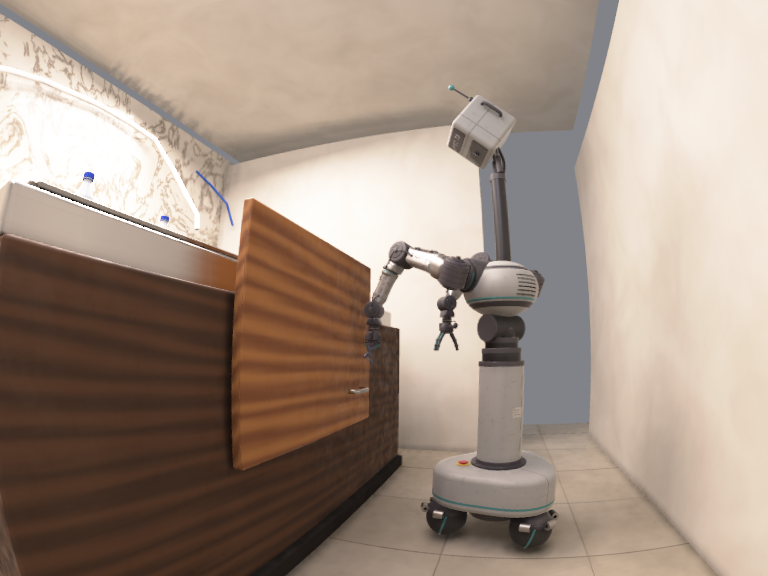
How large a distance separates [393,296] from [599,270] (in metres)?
1.34

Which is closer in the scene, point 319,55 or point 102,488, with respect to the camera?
point 102,488

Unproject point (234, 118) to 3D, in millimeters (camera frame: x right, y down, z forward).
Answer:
(-1164, -1320, 2653)

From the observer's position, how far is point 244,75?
215.6cm

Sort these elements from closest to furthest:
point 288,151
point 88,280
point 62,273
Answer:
point 62,273 < point 88,280 < point 288,151

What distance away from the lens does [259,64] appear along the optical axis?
6.773ft

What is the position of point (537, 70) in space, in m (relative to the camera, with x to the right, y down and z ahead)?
(0.978, -1.385, 2.055)

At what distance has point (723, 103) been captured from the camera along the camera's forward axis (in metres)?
0.63

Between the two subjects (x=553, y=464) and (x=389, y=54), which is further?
(x=389, y=54)

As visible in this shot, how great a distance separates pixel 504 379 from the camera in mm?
1129

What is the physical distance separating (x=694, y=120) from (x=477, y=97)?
0.76 metres

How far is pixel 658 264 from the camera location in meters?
1.23

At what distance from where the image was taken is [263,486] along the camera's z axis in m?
0.84

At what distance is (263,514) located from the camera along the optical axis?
2.689 feet

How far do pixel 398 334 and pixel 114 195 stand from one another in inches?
78.64

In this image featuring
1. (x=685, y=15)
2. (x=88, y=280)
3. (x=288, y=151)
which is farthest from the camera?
(x=288, y=151)

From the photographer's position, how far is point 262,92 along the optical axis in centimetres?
236.1

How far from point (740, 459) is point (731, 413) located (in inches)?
5.11

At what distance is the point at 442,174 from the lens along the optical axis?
2.52 m

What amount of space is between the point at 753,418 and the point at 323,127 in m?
3.10

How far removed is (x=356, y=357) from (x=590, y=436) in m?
1.94

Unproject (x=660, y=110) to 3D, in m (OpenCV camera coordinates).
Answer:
(0.975, -0.626, 1.015)

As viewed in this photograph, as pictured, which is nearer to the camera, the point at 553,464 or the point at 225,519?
the point at 225,519
